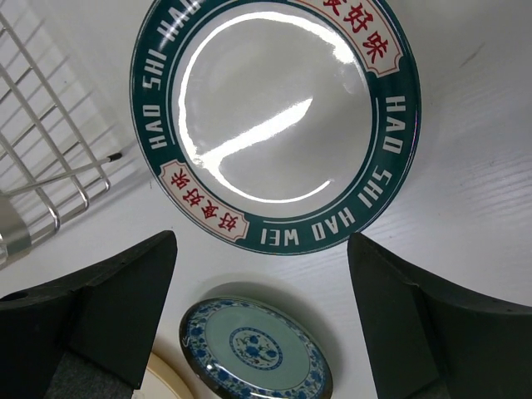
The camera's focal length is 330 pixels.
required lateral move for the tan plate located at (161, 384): Left.
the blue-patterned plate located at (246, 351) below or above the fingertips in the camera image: Below.
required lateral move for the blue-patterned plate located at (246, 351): Left.
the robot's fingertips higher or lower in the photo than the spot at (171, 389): Higher.
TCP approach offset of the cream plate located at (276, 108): 0.09 m.
